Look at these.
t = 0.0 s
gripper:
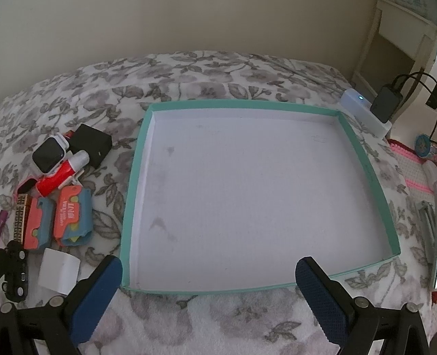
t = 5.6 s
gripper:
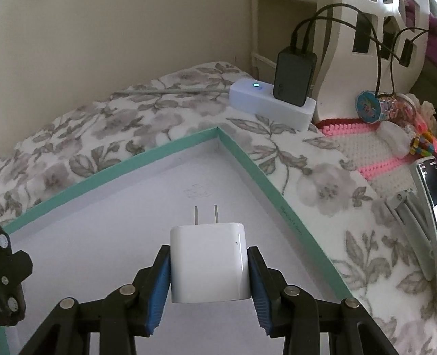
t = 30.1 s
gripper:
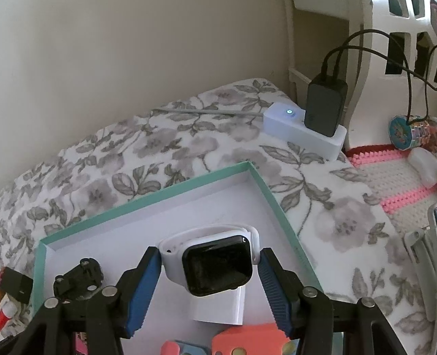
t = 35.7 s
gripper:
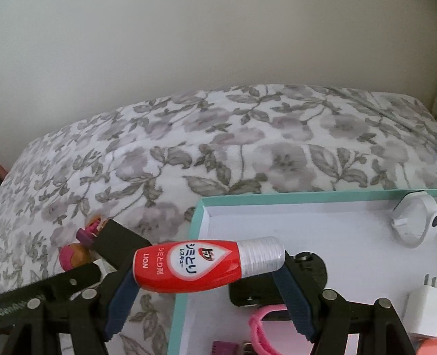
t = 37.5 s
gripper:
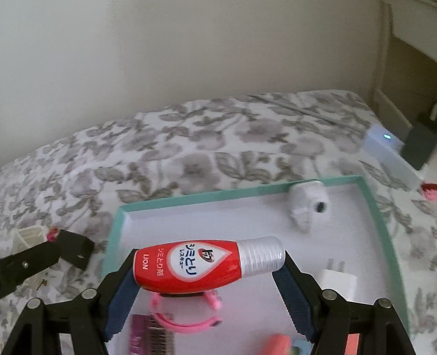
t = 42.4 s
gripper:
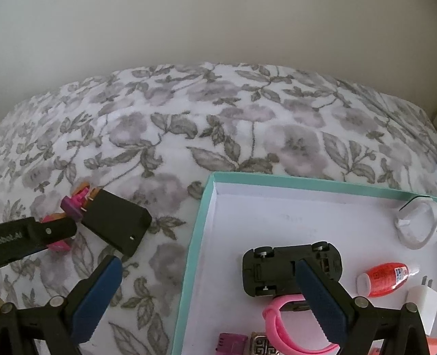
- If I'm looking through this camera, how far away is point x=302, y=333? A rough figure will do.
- ~116 mm
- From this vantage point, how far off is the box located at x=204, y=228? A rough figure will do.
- ~154 mm
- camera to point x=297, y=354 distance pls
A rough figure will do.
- ~87 mm
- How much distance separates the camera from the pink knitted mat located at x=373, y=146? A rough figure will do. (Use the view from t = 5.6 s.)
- ~253 mm
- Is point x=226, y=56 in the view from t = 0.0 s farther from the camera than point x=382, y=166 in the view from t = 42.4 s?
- yes
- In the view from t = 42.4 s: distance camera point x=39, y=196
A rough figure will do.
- ~210 mm
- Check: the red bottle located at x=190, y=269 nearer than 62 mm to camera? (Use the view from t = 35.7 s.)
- no
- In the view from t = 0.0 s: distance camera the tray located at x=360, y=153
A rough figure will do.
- ~243 mm
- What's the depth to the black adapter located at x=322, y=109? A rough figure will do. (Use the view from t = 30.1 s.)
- ~210 mm
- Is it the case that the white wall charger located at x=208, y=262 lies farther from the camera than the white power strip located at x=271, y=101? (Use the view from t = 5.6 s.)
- no
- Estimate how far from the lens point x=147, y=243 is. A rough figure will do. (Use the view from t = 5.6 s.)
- ~155 mm
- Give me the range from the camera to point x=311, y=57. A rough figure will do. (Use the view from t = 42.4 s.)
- ~328 mm
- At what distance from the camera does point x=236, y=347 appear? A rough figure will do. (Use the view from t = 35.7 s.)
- ~116 mm
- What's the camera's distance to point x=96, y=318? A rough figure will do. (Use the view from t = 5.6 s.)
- ~56 mm
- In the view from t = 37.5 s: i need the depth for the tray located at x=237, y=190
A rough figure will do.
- ~217 mm
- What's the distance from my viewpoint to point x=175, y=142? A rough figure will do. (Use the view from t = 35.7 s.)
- ~300 mm
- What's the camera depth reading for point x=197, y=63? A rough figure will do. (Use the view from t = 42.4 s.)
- ~351 mm
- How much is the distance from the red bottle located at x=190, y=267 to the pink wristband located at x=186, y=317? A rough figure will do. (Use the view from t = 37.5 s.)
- ~118 mm
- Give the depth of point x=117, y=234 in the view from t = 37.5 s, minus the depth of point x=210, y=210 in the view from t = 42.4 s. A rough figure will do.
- 39 mm
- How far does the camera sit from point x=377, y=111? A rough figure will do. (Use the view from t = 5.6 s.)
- ~249 mm
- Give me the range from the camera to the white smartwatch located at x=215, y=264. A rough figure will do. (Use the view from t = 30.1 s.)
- ~96 mm
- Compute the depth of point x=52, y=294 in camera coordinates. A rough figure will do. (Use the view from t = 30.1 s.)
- ~167 mm
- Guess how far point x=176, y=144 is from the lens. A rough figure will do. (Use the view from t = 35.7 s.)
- ~295 mm
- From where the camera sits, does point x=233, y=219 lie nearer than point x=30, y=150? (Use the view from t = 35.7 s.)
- yes
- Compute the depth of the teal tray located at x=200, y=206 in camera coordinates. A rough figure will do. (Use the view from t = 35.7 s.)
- ~187 mm
